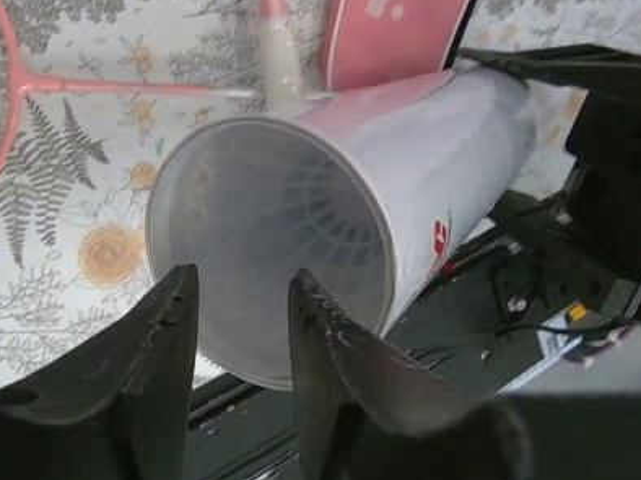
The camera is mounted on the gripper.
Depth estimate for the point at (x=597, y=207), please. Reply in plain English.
Roughly 33.6 cm.
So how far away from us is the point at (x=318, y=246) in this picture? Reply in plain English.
Roughly 18.9 cm.
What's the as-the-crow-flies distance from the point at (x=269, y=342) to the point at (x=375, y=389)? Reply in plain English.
approx 8.7 cm
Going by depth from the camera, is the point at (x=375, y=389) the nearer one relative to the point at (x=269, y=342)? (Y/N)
Y
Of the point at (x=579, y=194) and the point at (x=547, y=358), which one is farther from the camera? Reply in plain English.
The more distant is the point at (x=547, y=358).
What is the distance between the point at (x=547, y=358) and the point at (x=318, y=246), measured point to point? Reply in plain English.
Estimated: 50.1 cm.
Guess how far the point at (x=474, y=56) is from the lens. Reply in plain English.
Close to 33.5 cm.
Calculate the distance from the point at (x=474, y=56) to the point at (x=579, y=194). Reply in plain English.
About 9.7 cm.
